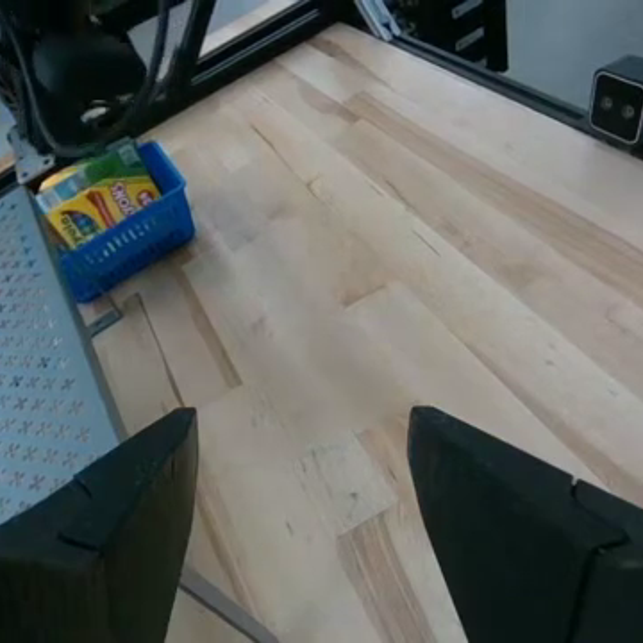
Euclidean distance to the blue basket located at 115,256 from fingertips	41.7 cm
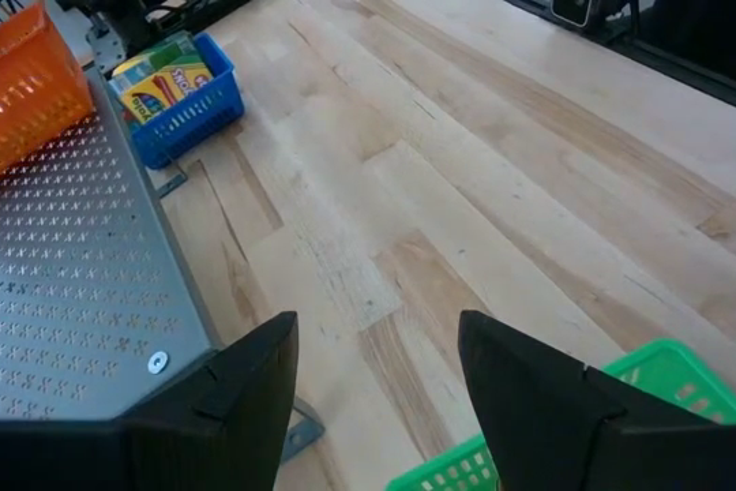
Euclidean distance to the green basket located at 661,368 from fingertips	17.1 cm
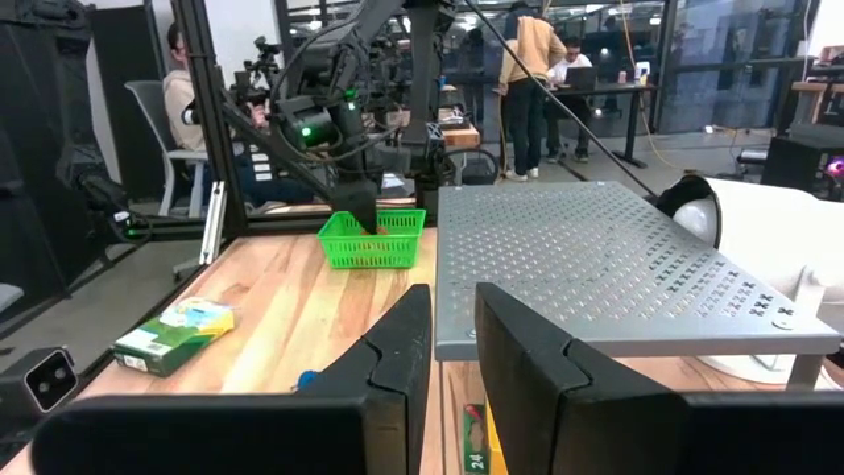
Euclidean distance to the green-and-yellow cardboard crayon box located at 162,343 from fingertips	43.5 cm
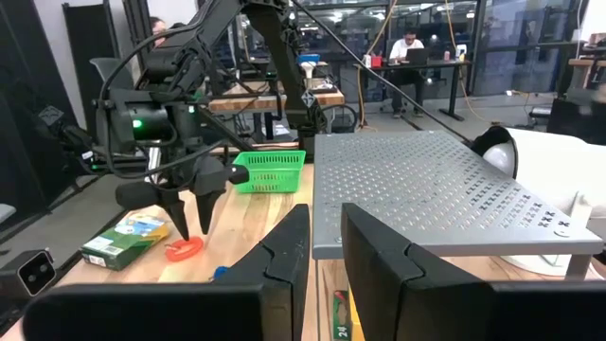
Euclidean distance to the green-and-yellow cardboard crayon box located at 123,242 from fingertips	44.1 cm
